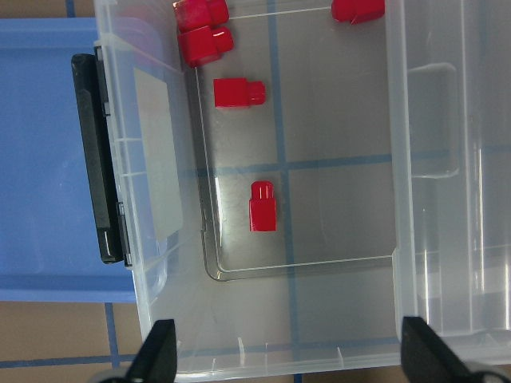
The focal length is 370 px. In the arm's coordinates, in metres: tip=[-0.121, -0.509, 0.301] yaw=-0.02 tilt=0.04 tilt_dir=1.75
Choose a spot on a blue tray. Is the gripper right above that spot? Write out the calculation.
Blue tray: pixel (50, 262)
Where the gripper would land: (272, 225)
Offset right in the picture: about -0.287 m
Offset up in the picture: about -0.050 m
Picture right, in the arm's axes = (cos(yaw), sin(yaw)) = (cos(-0.02), sin(-0.02)) = (1.000, -0.020)
Picture up, in the arm's axes = (-sin(yaw), cos(yaw)) = (0.020, 1.000)
Move = offset right * picture right + offset up * picture up = -0.287 * (1.000, -0.020) + (-0.050) * (0.020, 1.000) = (-0.288, -0.044) m
Goal = tip + move = (-0.121, -0.509) + (-0.288, -0.044) = (-0.409, -0.553) m
Length of the move = sqrt((-0.288)^2 + (-0.044)^2) = 0.291 m
Lined up (within 0.02 m)? 0.291 >= 0.02, so no
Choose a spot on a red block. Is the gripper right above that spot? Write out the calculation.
Red block: pixel (261, 205)
Where the gripper would land: (272, 225)
Offset right in the picture: about -0.012 m
Offset up in the picture: about 0.024 m
Picture right, in the arm's axes = (cos(yaw), sin(yaw)) = (cos(-0.02), sin(-0.02)) = (1.000, -0.020)
Picture up, in the arm's axes = (-sin(yaw), cos(yaw)) = (0.020, 1.000)
Move = offset right * picture right + offset up * picture up = -0.012 * (1.000, -0.020) + 0.024 * (0.020, 1.000) = (-0.012, 0.024) m
Goal = tip + move = (-0.121, -0.509) + (-0.012, 0.024) = (-0.133, -0.485) m
Length of the move = sqrt((-0.012)^2 + 0.024^2) = 0.027 m
Lined up (within 0.02 m)? 0.027 >= 0.02, so no
